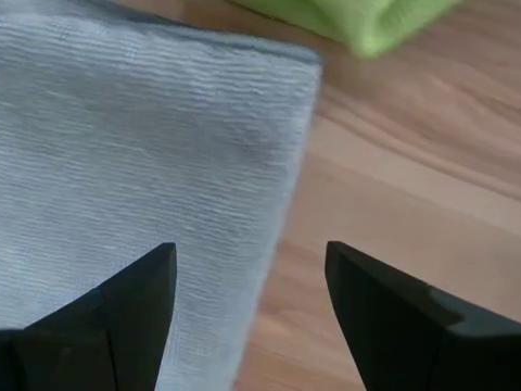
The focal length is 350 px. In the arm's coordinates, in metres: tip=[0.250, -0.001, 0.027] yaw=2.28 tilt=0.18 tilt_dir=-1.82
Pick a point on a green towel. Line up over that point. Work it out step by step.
Green towel: at (370, 25)
Where the gripper would land: (256, 222)
Gap right in the image ≈ 0.035 m
Gap up in the image ≈ 0.070 m
Image right, in the arm's axes = (cos(yaw), sin(yaw)) = (cos(2.28), sin(2.28)) = (-0.651, 0.759)
Image up, in the arm's axes = (-sin(yaw), cos(yaw)) = (-0.759, -0.651)
Move = gap right × image right + gap up × image up = 0.035 × (-0.651, 0.759) + 0.070 × (-0.759, -0.651) = (-0.076, -0.019) m
Goal = tip + move = (0.250, -0.001) + (-0.076, -0.019) = (0.174, -0.020) m
Length of the move = √((-0.076)² + (-0.019)²) = 0.078 m
Lined up already (within 0.02 m)? 0.078 ≥ 0.02, so no
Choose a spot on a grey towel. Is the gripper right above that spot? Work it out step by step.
Grey towel: at (110, 134)
Where the gripper would land: (256, 222)
Gap right in the image ≈ -0.057 m
Gap up in the image ≈ 0.036 m
Image right, in the arm's axes = (cos(yaw), sin(yaw)) = (cos(2.28), sin(2.28)) = (-0.651, 0.759)
Image up, in the arm's axes = (-sin(yaw), cos(yaw)) = (-0.759, -0.651)
Move = gap right × image right + gap up × image up = -0.057 × (-0.651, 0.759) + 0.036 × (-0.759, -0.651) = (0.010, -0.067) m
Goal = tip + move = (0.250, -0.001) + (0.010, -0.067) = (0.260, -0.068) m
Length of the move = √(0.010² + (-0.067)²) = 0.068 m
Lined up (within 0.02 m)? 0.068 ≥ 0.02, so no
